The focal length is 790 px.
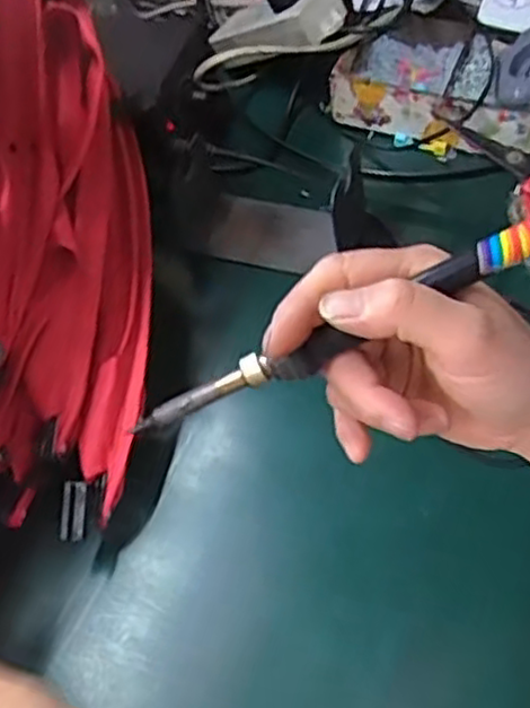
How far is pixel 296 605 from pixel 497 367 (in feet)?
0.77

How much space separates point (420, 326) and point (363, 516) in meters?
0.24

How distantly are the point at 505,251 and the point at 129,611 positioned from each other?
323mm

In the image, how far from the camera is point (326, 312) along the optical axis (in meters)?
0.29

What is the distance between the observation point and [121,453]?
0.50 m

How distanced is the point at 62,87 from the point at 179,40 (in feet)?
0.69

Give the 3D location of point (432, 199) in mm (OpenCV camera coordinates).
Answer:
(142, -130, 666)

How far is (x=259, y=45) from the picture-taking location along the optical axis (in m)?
0.67

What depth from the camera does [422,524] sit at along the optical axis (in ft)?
1.62

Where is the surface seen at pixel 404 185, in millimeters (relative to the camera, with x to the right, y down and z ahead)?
(117, -140, 663)

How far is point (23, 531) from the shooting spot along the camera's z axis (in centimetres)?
50.9

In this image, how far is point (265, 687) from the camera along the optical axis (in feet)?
1.45

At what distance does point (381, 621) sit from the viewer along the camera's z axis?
1.510ft

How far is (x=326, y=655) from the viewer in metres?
0.45

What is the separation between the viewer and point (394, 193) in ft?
2.19

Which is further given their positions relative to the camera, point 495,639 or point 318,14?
point 318,14

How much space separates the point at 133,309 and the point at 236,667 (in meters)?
0.23

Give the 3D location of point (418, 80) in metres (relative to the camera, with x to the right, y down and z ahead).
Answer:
(0.138, -0.243, 0.714)

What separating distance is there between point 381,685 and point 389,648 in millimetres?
23

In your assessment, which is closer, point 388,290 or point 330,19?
point 388,290

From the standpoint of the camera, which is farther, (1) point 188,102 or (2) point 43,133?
(1) point 188,102

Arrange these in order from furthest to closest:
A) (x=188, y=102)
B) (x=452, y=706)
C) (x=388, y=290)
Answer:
(x=188, y=102) → (x=452, y=706) → (x=388, y=290)

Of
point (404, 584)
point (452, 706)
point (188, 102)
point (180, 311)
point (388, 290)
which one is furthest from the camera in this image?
point (180, 311)
